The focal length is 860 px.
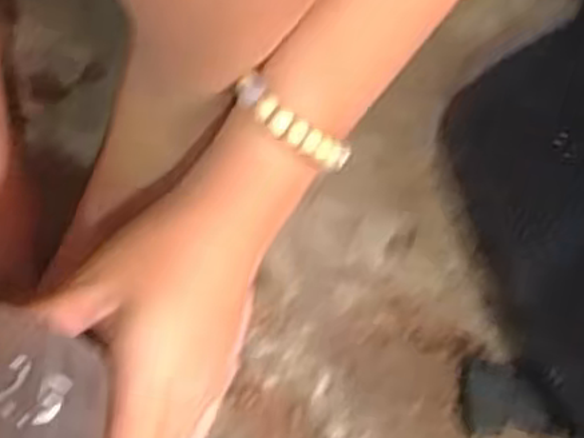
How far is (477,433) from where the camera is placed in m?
0.352

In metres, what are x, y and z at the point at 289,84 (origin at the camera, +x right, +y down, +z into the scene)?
(-0.003, -0.042, 0.288)

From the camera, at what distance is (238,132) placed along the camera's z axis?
0.962 ft

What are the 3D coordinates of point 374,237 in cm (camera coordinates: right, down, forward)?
(3.2, 0.9, 38.6)

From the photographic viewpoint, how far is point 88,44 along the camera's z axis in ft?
1.357

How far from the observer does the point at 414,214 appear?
39.2cm

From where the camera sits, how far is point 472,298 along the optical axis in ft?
1.253

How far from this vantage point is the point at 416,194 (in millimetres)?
395

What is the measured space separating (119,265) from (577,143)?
196mm

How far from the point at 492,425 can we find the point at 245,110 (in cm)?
16.1

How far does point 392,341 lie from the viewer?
1.226 ft

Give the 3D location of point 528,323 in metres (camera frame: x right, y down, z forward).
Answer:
(0.090, 0.043, 0.370)

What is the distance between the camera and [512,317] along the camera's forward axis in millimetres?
374

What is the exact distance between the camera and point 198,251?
0.292 m
